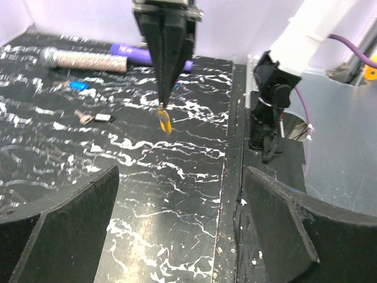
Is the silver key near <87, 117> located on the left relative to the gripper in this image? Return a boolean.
true
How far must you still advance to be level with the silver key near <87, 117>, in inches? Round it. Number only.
11
